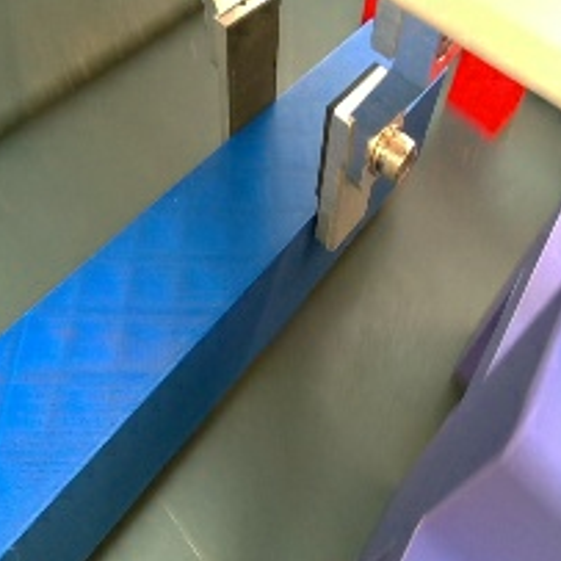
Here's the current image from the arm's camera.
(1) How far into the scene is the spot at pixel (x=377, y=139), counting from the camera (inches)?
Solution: About 4.2 in.
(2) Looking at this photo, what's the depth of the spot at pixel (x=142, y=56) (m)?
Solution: About 0.242 m.
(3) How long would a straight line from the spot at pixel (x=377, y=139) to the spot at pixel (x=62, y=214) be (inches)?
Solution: About 5.8 in.
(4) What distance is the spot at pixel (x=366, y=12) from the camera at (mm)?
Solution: About 254 mm.
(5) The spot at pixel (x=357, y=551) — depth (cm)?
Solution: About 14.2 cm.
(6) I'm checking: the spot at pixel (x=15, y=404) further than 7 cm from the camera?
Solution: Yes.
